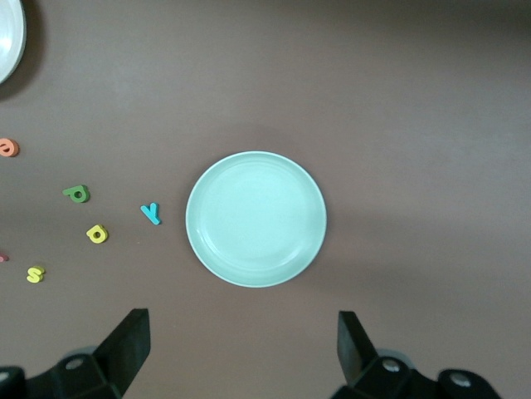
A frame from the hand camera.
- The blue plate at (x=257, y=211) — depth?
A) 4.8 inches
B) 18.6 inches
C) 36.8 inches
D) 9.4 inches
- B
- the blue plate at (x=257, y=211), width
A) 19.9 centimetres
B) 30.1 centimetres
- A
